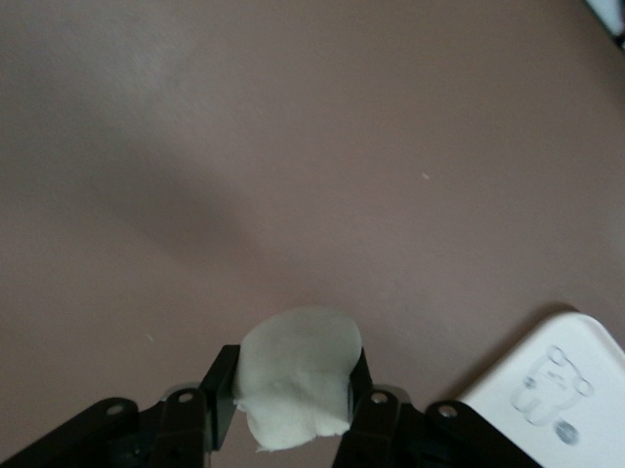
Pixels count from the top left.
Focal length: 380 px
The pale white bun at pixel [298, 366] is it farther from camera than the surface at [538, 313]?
nope
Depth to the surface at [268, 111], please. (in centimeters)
roughly 27.5 cm
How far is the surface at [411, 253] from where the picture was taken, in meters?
roughly 0.301 m
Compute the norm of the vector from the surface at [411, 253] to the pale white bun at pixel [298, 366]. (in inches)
roughly 7.3 in
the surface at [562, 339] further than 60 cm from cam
nope
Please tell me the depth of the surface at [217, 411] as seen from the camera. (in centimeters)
roughly 12.3 cm
